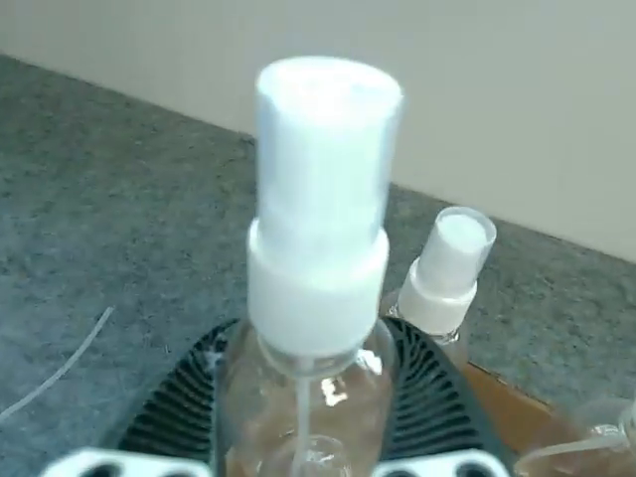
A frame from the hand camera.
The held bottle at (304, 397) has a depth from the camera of 9.5 centimeters.
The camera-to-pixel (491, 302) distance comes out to 29.1 centimeters.
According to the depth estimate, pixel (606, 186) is 31.8 centimeters from the camera.
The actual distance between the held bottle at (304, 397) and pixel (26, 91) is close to 44.7 centimeters.
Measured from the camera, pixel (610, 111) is 29.0 centimeters away.
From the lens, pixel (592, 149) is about 30.7 centimeters away.
